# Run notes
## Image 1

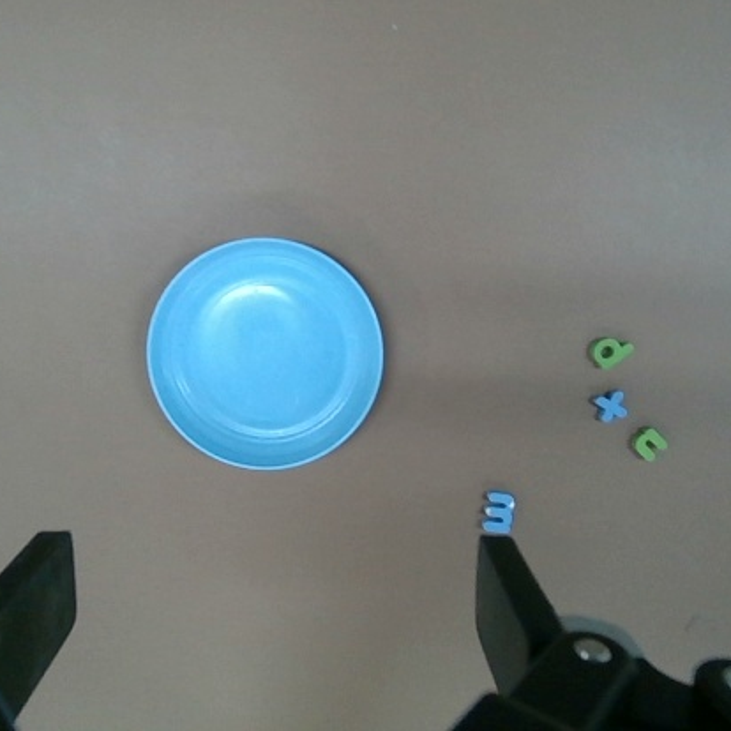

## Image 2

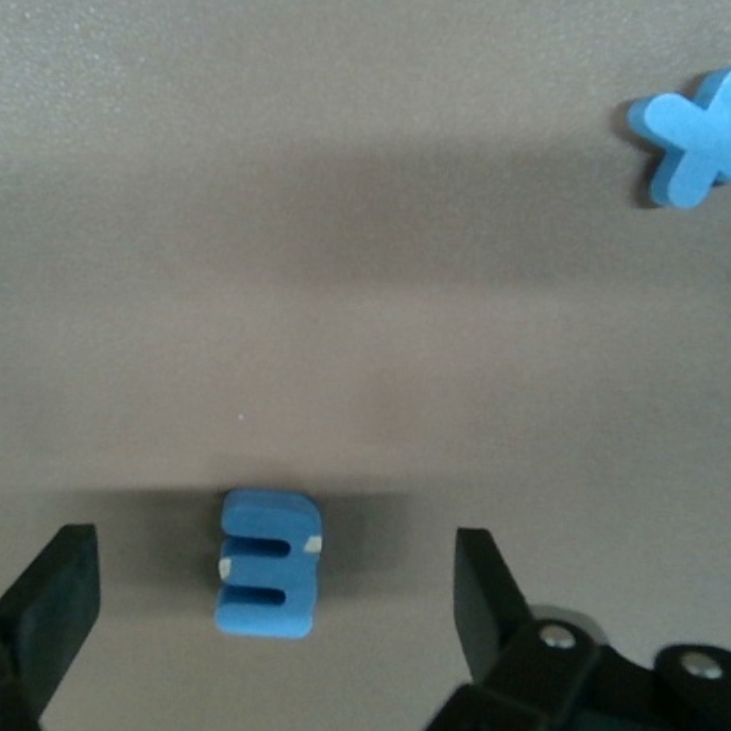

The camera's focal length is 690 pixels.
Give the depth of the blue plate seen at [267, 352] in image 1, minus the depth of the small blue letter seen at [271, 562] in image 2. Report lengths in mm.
436 millimeters.
